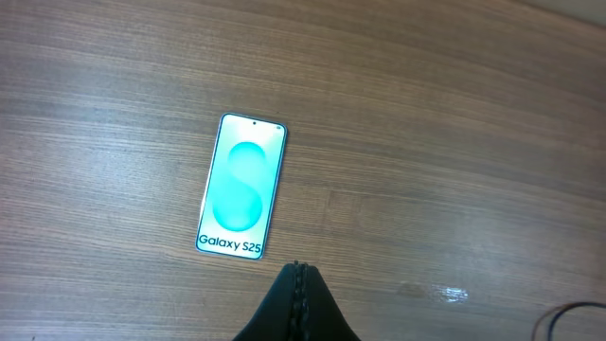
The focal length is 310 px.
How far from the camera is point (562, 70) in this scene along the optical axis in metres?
0.402

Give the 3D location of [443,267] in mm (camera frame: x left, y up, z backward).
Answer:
(-166, -114, -362)

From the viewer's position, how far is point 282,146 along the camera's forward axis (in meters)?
0.329

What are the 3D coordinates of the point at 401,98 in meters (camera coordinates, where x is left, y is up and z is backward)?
(-0.116, 0.086, -0.364)

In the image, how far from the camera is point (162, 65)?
323mm

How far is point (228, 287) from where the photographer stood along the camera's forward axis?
323 millimetres

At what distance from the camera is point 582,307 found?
39.0 cm

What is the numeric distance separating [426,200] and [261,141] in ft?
0.670

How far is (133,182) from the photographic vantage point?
31.3 cm

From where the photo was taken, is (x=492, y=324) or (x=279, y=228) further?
(x=492, y=324)

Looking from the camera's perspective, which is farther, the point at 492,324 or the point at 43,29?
the point at 492,324

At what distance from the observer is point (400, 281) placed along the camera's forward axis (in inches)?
13.90

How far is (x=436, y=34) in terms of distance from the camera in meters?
0.375

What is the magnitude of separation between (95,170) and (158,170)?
0.061 meters

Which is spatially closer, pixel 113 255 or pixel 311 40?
pixel 113 255

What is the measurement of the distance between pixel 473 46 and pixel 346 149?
214 mm

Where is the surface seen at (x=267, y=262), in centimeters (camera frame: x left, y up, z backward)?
(3.9, -9.8, -33.1)

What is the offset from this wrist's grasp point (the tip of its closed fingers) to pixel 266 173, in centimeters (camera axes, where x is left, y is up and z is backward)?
(3.8, 3.1, -23.0)

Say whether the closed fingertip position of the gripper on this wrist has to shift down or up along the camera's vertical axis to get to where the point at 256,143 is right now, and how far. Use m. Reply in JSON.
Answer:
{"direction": "up", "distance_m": 0.063}

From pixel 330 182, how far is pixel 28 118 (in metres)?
0.312

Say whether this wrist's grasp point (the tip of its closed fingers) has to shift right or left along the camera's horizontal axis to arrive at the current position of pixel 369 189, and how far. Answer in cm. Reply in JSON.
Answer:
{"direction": "right", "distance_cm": 7.7}

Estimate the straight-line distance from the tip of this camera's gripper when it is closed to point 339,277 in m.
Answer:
0.264

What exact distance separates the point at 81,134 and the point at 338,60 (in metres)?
0.283

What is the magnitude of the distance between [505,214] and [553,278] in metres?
0.105

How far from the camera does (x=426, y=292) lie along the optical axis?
35.8 cm
